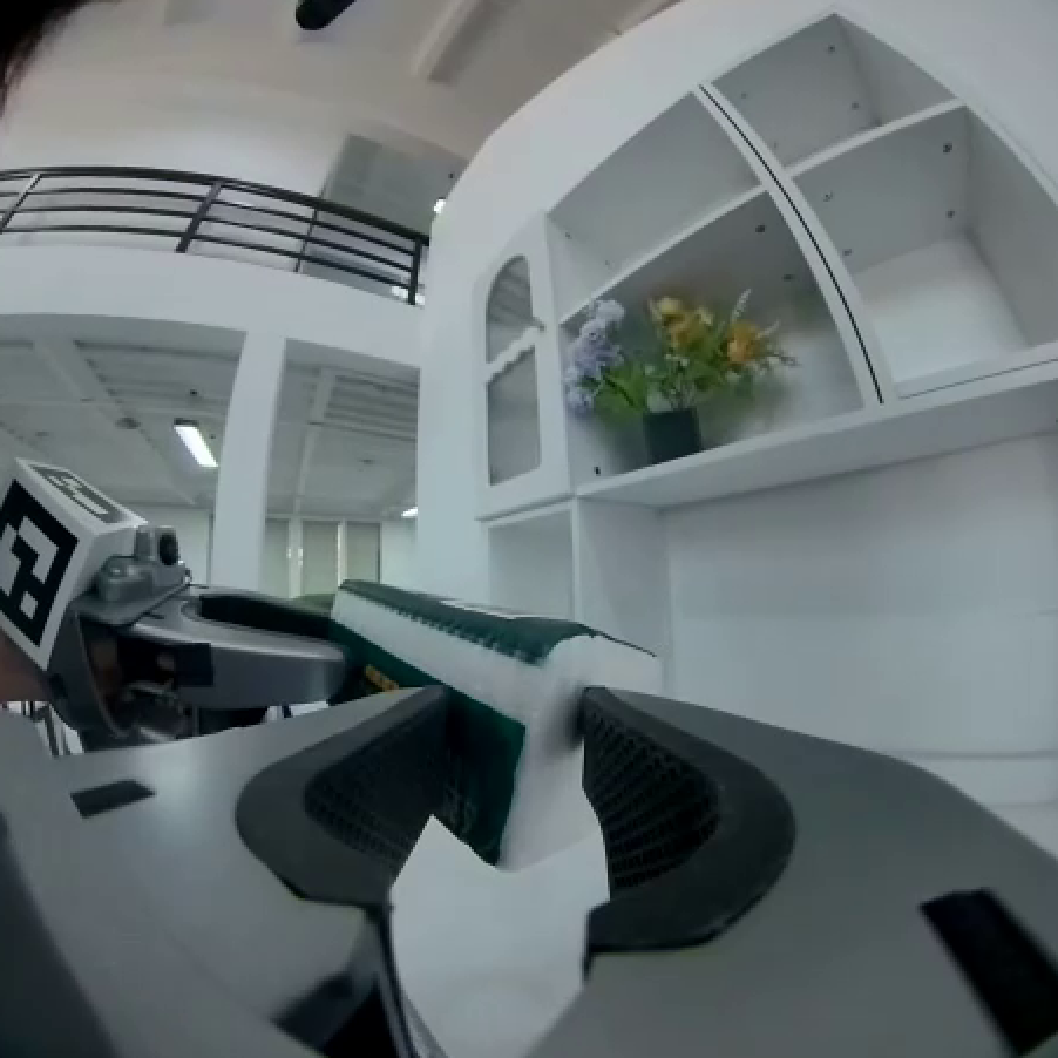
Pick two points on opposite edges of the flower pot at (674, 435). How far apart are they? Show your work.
Real span ~ 9.1 cm
Opposite edges: (645, 440), (701, 429)
Span in the image = sqrt((701 - 645)**2 + (440 - 429)**2) = 57 px
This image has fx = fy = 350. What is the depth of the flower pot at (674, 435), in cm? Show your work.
Depth = focal length * real span / span in the image = 350 * 9.1 / 57 = 55.9 cm
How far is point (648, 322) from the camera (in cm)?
53.6
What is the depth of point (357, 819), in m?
0.06
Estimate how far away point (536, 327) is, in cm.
61.6
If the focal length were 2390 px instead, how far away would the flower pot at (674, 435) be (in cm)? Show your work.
Depth = focal length * real span / span in the image = 2390 * 9.1 / 57 = 381.6 cm
